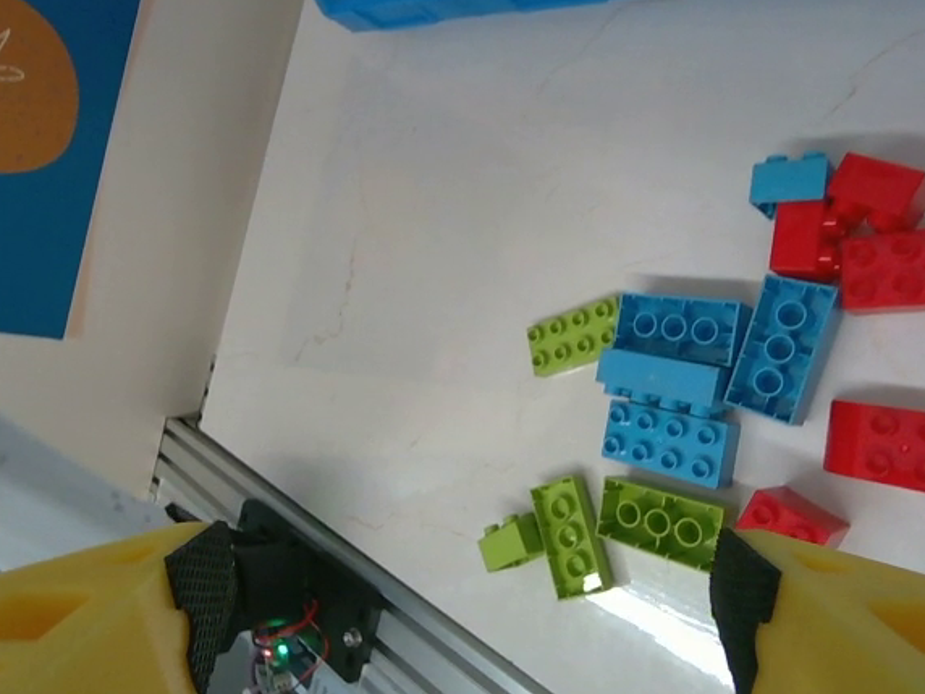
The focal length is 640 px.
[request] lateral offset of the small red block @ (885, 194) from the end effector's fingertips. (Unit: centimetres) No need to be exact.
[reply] 17 right
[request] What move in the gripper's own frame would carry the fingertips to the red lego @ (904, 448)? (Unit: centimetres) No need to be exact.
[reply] 17 right, 8 down and 14 forward
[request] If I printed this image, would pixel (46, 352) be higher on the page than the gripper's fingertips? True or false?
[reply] True.
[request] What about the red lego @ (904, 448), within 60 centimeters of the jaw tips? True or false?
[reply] True.
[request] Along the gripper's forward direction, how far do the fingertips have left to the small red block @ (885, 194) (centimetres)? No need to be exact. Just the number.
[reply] 19
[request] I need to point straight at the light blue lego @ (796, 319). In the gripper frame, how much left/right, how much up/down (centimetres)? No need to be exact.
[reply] 15 right and 5 down
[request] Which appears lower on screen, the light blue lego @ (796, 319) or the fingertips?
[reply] The fingertips.
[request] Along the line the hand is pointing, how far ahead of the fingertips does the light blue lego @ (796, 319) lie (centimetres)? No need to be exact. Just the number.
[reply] 19
